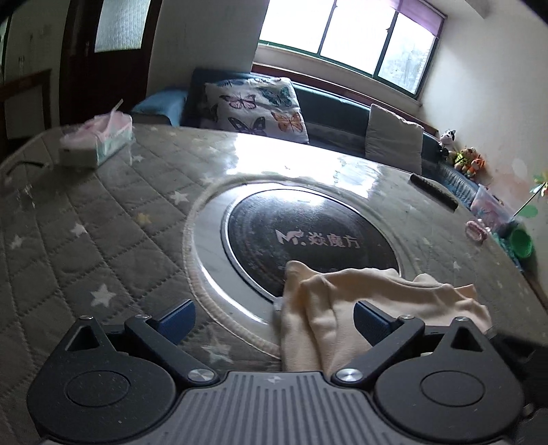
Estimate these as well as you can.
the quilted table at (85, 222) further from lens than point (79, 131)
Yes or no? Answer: no
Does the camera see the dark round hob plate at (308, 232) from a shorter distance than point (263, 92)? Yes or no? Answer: yes
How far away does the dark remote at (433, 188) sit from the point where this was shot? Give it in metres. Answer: The z-distance from the camera to the dark remote at (433, 188) is 0.605 metres.
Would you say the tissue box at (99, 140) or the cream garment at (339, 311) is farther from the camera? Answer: Of the tissue box at (99, 140) and the cream garment at (339, 311), the more remote from the camera is the tissue box.
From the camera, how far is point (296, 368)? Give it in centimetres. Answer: Along the camera's viewing axis, point (296, 368) is 16.2 centimetres out.
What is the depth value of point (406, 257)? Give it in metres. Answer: From where the picture was taken, point (406, 257) is about 0.329 metres away.
